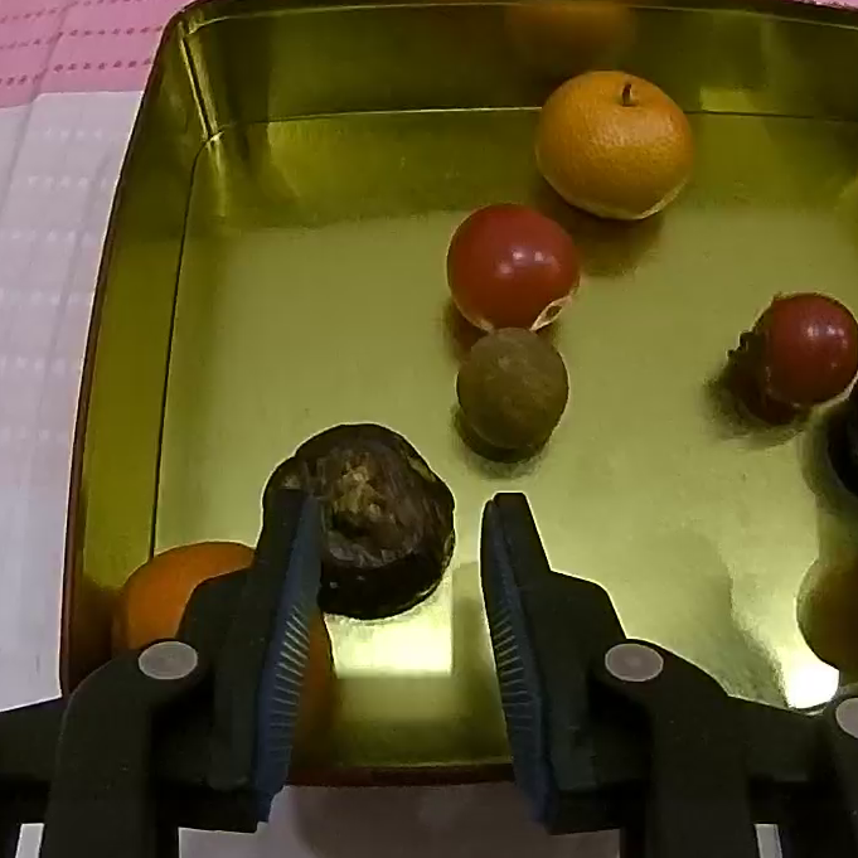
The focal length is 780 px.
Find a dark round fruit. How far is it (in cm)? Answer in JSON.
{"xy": [387, 553], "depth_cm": 13.9}
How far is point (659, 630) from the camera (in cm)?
15.1
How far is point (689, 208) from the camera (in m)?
0.208
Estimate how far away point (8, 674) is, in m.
0.146
